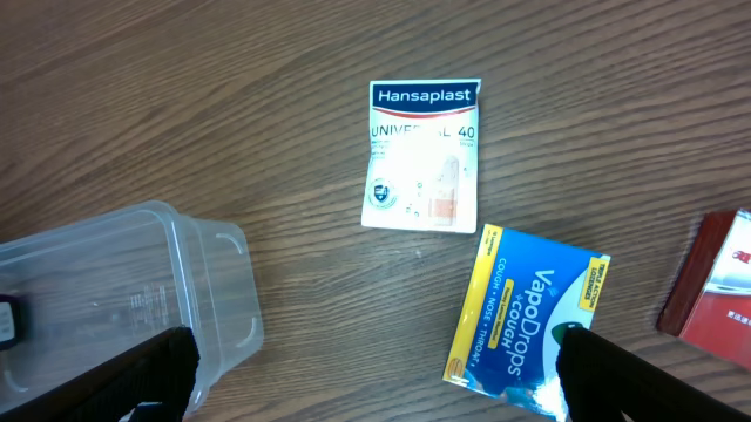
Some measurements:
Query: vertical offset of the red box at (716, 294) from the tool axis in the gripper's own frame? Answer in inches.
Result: Down 2.7 in.
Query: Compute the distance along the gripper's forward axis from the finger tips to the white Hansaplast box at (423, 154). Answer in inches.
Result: 7.1 in.
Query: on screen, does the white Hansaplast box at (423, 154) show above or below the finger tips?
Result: Above.
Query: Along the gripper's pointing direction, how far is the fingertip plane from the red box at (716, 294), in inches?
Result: 4.4 in.
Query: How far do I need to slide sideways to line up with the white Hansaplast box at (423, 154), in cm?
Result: Right 3.3 cm.
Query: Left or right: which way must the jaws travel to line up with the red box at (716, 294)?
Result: Right.
